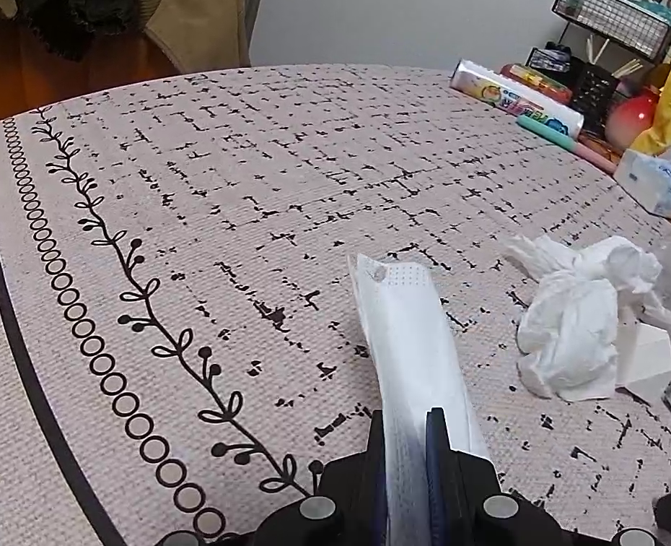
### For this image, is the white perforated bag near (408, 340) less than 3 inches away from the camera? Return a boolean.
False

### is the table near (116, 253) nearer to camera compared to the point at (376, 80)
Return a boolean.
True

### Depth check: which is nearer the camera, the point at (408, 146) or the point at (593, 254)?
The point at (593, 254)

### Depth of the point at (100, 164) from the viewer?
Around 10.3 inches

